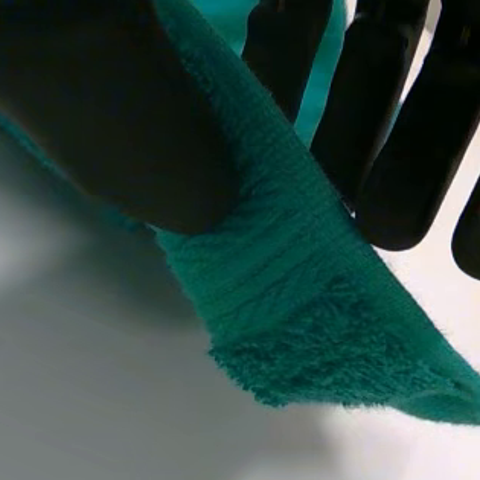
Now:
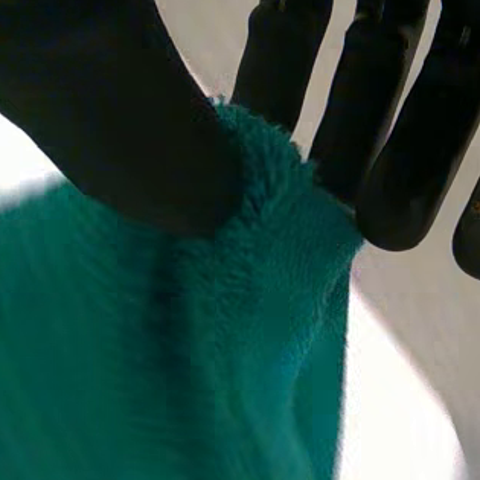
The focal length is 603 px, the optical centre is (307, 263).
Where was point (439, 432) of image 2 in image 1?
out of view
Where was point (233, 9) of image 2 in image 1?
out of view
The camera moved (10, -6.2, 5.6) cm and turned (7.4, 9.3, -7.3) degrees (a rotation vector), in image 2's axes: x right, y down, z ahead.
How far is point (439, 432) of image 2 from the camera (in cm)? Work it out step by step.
Match in image 1: out of view, so can't triangulate
Estimated depth ≈ 61.6 cm
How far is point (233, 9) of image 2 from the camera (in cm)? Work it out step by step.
Match in image 1: out of view, so can't triangulate
Estimated depth ≈ 60.5 cm
